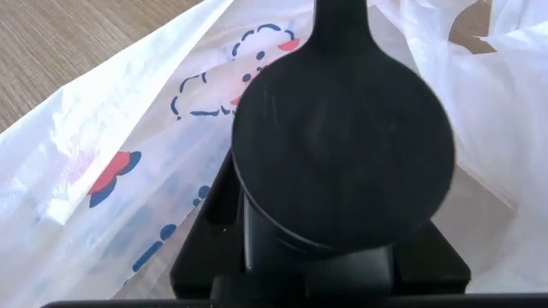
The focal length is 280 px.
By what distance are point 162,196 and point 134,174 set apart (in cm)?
2.1

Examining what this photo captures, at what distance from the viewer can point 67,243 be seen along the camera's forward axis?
4.76 inches

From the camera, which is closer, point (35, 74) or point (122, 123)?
point (122, 123)

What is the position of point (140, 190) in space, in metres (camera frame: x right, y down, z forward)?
(-0.065, 0.019, 0.139)

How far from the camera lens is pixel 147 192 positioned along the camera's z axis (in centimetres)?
14.2

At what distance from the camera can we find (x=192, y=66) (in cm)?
12.9

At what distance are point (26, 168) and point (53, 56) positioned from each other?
0.141 metres

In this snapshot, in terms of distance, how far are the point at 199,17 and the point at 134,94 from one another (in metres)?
0.043

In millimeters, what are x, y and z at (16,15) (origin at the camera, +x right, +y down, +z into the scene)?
(-201, -108, 219)

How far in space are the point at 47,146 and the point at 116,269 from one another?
0.217 ft

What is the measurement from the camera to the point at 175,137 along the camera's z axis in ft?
0.469

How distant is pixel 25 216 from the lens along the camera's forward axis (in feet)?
0.365

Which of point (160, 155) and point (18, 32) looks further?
point (18, 32)

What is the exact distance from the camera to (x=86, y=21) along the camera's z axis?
0.222 metres

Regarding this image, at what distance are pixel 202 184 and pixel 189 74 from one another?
6.7 centimetres

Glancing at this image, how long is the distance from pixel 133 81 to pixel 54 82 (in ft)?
0.430

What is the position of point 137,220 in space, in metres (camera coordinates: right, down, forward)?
(-0.068, 0.034, 0.141)

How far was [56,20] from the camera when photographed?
221 millimetres

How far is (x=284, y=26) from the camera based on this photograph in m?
0.137

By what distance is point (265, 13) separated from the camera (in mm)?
128

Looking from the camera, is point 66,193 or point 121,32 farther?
point 121,32
